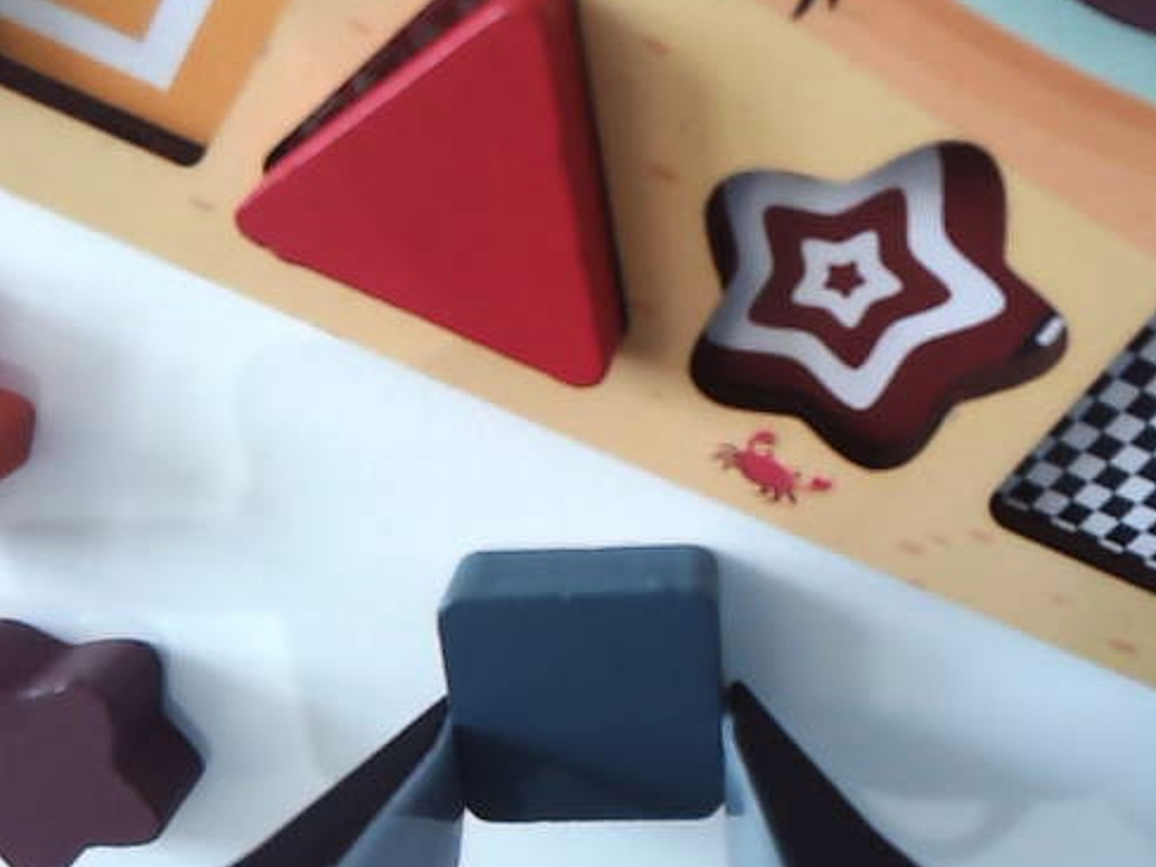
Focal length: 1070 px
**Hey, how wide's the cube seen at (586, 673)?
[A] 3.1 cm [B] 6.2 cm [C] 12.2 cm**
[A] 3.1 cm

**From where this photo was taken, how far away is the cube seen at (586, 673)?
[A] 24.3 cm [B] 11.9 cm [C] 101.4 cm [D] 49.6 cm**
[B] 11.9 cm

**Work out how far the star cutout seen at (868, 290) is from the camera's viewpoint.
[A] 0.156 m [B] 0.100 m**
[B] 0.100 m

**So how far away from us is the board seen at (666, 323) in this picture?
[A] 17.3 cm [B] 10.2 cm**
[B] 10.2 cm

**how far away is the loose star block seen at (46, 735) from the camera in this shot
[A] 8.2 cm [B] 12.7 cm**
[B] 12.7 cm

